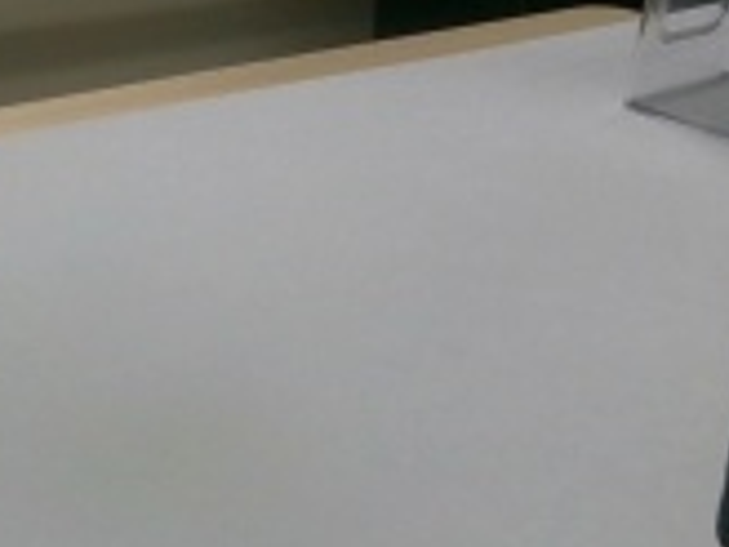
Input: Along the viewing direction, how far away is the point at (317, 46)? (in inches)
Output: 77.5
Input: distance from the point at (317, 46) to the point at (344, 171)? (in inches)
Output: 63.5
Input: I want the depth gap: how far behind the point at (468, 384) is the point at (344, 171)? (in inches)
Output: 5.1
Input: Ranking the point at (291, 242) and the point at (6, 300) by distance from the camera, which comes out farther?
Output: point at (291, 242)
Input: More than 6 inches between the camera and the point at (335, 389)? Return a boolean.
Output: true
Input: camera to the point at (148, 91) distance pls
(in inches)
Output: 21.7
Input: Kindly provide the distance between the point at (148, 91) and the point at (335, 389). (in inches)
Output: 13.1
